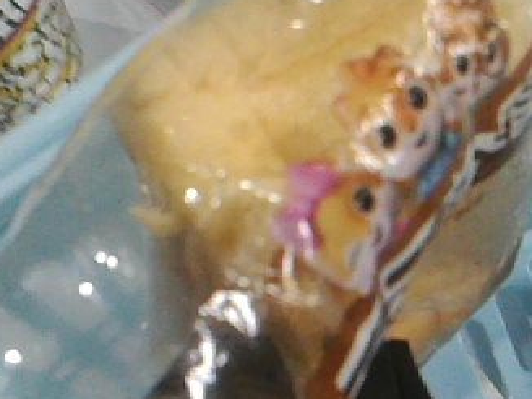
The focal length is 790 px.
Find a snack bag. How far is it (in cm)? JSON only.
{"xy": [305, 164], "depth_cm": 9.7}
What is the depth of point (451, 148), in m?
0.108
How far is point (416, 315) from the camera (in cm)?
13.9
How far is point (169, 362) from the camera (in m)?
0.095
